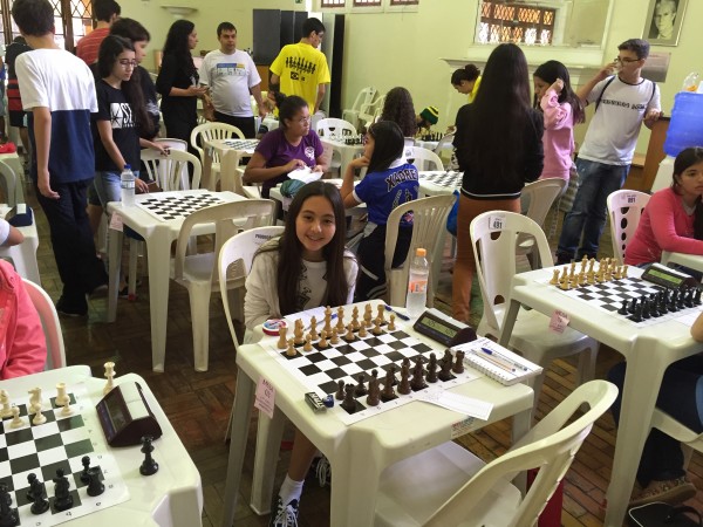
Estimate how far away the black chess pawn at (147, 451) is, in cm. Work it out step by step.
Edges: (150, 437), (146, 476)
Real size ≈ 7.1 cm
Size in pixels = sqrt((150 - 146)^2 + (476 - 437)^2) = 39 px
Focal length ≈ 590 px
Depth = focal length * real size / size in pixels = 590 * 7.1 / 39 = 107.4 cm
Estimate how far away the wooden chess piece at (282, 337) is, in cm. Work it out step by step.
Edges: (284, 324), (281, 349)
Real size ≈ 6.8 cm
Size in pixels = sqrt((284 - 281)^2 + (349 - 324)^2) = 25 px
Depth = focal length * real size / size in pixels = 590 * 6.8 / 25 = 160.5 cm
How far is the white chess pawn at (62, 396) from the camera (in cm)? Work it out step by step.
Edges: (62, 382), (62, 406)
Real size ≈ 5.0 cm
Size in pixels = 406 - 382 = 24 px
Depth = focal length * real size / size in pixels = 590 * 5.0 / 24 = 122.9 cm
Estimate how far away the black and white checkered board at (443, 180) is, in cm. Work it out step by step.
Edges: (419, 178), (462, 178)
Real size ≈ 29.7 cm
Size in pixels = 462 - 419 = 43 px
Depth = focal length * real size / size in pixels = 590 * 29.7 / 43 = 407.5 cm
